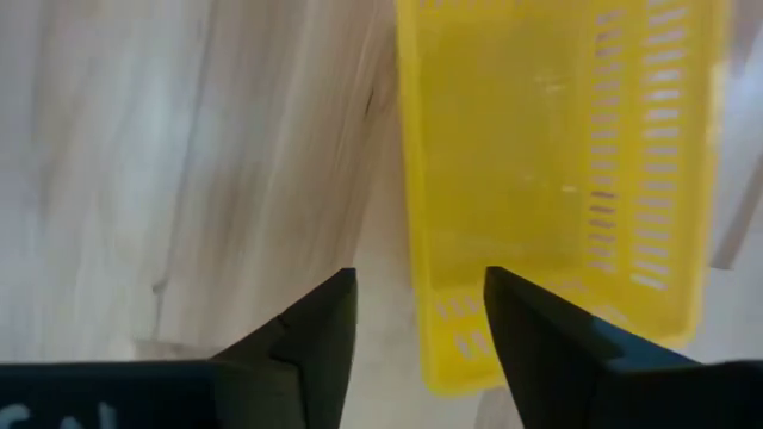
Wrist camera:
How far do the fingertips need to slide left or right to match up with the yellow basket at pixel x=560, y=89? Answer: right 73 mm
The yellow basket: how far in front of the fingers, along the direction the hand points? Answer: approximately 96 mm
